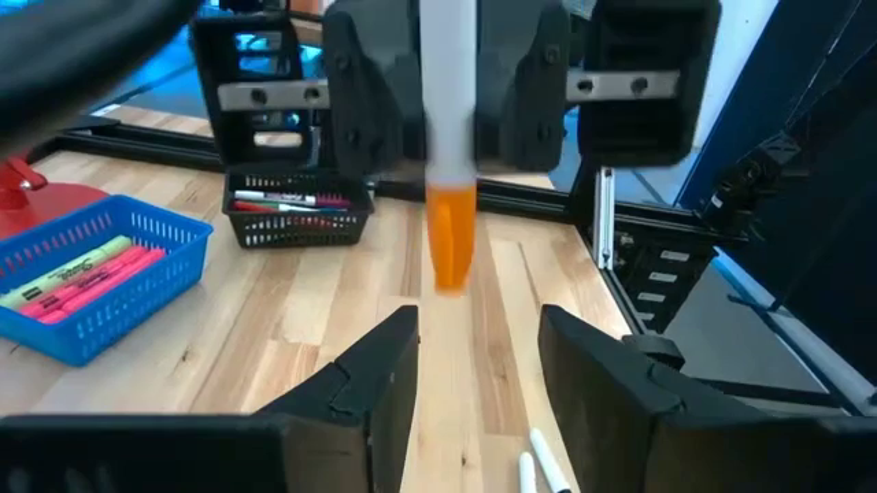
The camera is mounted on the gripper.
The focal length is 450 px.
How distant is the pink marker @ <52, 300> from the gripper fingertips in m? Tell me briefly.

Distance from the fingertips to the pink marker @ <52, 300>: 0.40 meters.

Going 0.3 meters along the direction the fingers point: short of the green marker @ <25, 293> still? Write 1 for yes and 0 for no.

0

Would a move to the left bring the gripper in line with the green marker @ <25, 293>? Write 1 for yes and 0 for no.

1

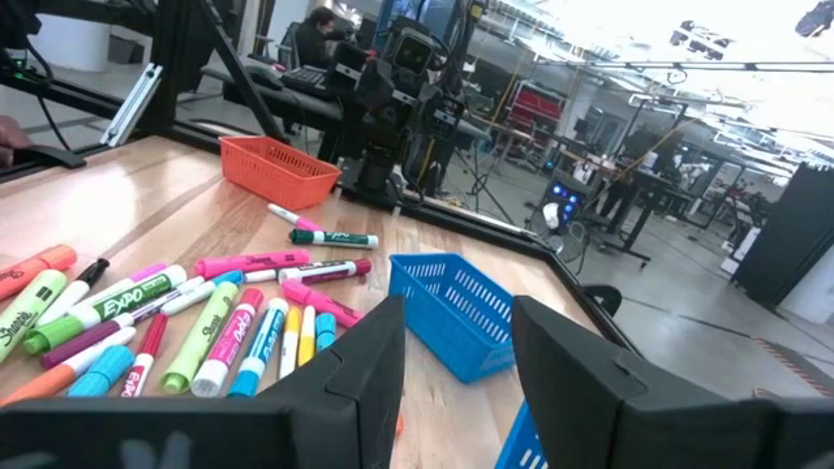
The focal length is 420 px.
How distant is the white-and-blue marker @ <253, 365> from the gripper fingertips in m? Tell me briefly.

Distance from the fingertips to the white-and-blue marker @ <253, 365>: 0.23 meters.

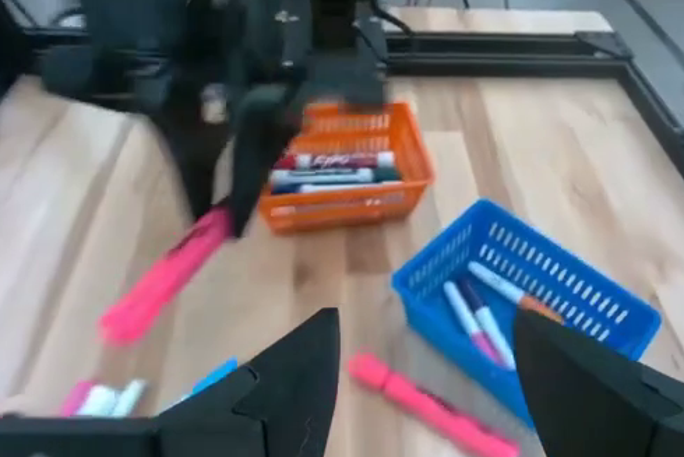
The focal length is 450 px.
How distant is the blue tray @ <489, 238> from the gripper fingertips in m? Tell me briefly.

Distance from the fingertips to the blue tray @ <489, 238>: 0.27 meters.

